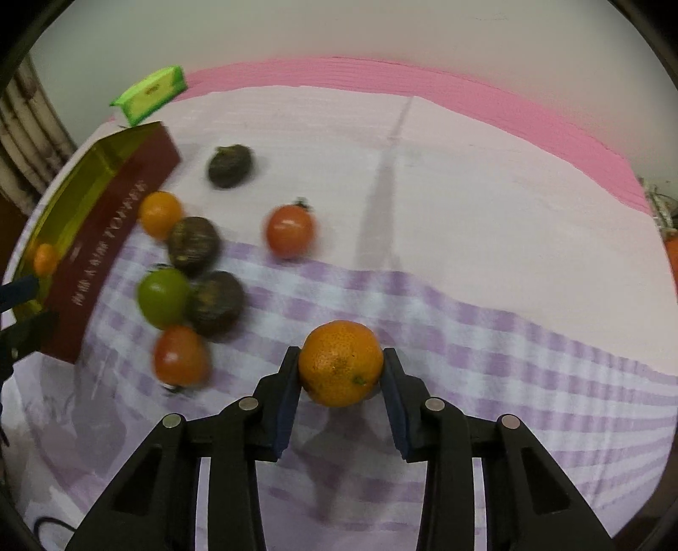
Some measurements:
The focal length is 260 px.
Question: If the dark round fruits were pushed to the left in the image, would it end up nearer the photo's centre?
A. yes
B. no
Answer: B.

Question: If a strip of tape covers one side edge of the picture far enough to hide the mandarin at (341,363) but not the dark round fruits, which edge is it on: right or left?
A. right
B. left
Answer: A.

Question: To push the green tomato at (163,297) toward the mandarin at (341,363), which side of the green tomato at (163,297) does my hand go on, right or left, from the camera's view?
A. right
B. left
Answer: B.

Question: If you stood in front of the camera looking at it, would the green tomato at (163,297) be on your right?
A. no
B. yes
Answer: B.

